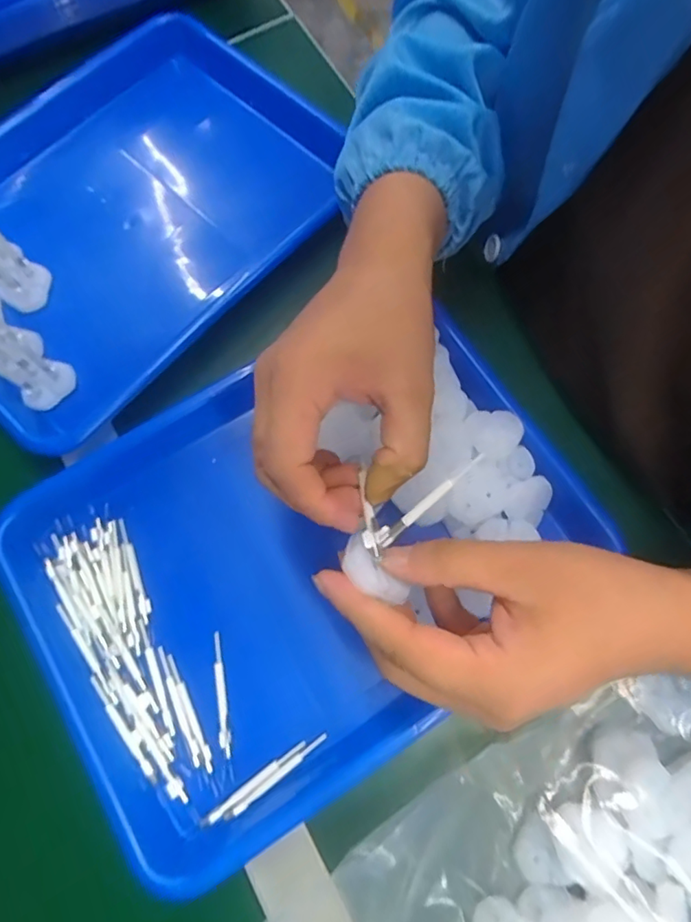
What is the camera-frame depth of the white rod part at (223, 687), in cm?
33.1
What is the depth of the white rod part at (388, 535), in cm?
24.8
